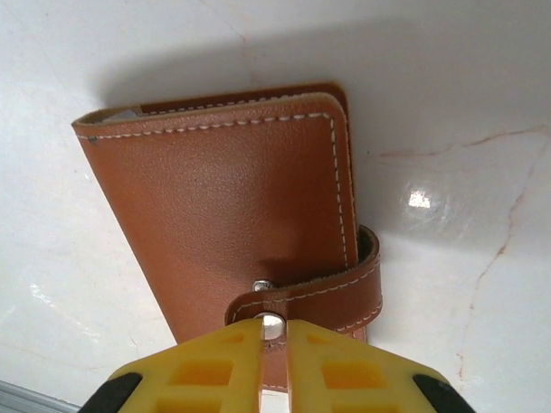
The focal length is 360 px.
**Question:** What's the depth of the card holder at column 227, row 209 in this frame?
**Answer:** Estimated at 0.091 m.

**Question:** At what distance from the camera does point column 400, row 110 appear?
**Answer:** About 0.086 m from the camera.

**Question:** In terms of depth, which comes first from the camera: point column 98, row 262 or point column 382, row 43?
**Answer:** Point column 382, row 43 is nearer the lens.

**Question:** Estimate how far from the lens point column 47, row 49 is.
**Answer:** 0.101 m from the camera.

